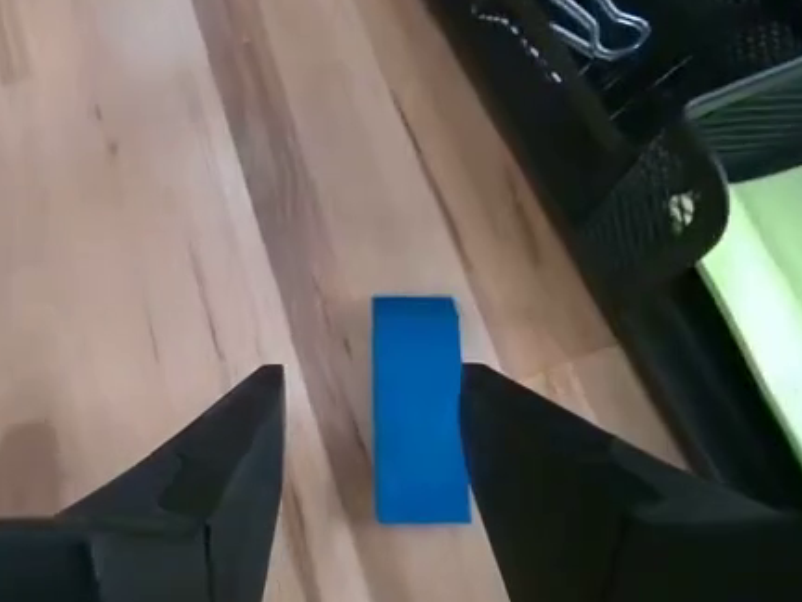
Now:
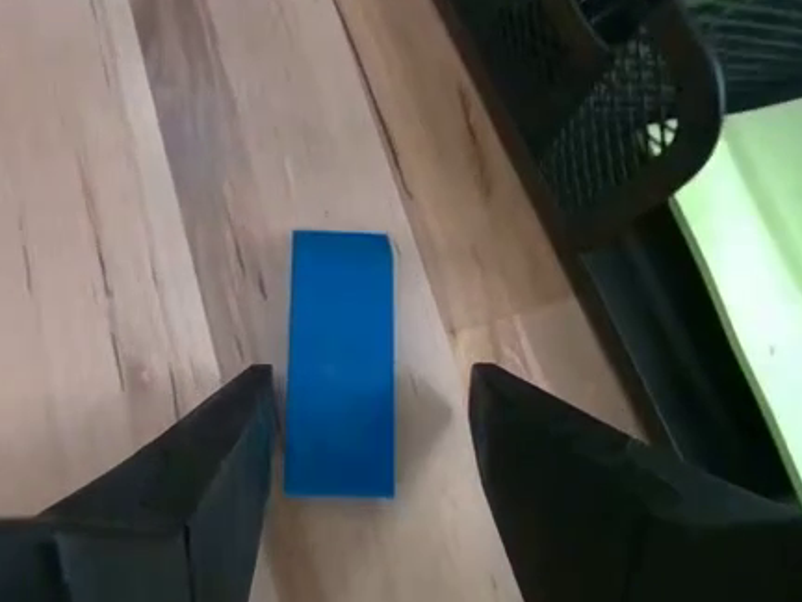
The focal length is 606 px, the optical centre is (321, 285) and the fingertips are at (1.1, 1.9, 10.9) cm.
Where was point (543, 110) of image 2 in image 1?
[580, 191]
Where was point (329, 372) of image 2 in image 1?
[407, 416]
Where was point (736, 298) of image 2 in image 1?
[759, 343]
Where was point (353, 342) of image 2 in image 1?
[432, 393]
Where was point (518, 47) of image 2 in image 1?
[556, 138]
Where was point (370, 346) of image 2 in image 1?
[441, 392]
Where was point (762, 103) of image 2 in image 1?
[774, 170]
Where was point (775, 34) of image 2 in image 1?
[776, 122]
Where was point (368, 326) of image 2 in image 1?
[444, 378]
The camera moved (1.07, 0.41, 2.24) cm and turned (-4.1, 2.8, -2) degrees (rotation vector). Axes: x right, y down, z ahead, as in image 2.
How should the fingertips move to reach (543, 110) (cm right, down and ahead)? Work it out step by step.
Match in image 1: (580, 191)
Lens distortion: small
With the camera's turn undone = (580, 191) rotated by (4.1, -2.8, 2) degrees = (553, 157)
Parallax in y = 157 − 110 = 47 px
Pixels from centre = 157 − 285 = -128 px
Depth = (focal length × move down − pixels from centre × move ahead) / parallax = (606 × 0.41 − (-128) × 2.24) / 47 = (248.46 − (-286.72)) / 47 = 535.18 / 47 = 11.4 cm
Right of the camera = (x − centre x) × depth / focal length = (543 − 321) × 11.4 / 606 = 4.2 cm
Down from the camera = (y − centre y) × depth / focal length = (110 − 285) × 11.4 / 606 = -3.3 cm
From the fingertips = (right, down, depth) − fingertips = (4.2, -3.3, 11.4) − (1.1, 1.9, 10.9) = (3.1, -5.2, 0.5) cm
Would the fingertips close on that exact spot? no
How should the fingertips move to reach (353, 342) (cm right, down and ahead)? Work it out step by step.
Match in image 1: (432, 393)
Lens distortion: small
With the camera's turn undone = (432, 393) rotated by (4.1, -2.8, 2) degrees = (398, 351)
Parallax in x = 398 − 353 = 45 px
Pixels from centre = 398 − 321 = 77 px
Depth = (focal length × move right − pixels from centre × move ahead) / parallax = (606 × 1.07 − 77 × 2.24) / 45 = (648.42 − 172.48) / 45 = 475.94 / 45 = 10.6 cm
Right of the camera = (x − centre x) × depth / focal length = (353 − 321) × 10.6 / 606 = 0.6 cm
Down from the camera = (y − centre y) × depth / focal length = (342 − 285) × 10.6 / 606 = 1.0 cm
From the fingertips = (right, down, depth) − fingertips = (0.6, 1.0, 10.6) − (1.1, 1.9, 10.9) = (-0.5, -0.9, -0.3) cm
Would the fingertips close on that exact spot? yes
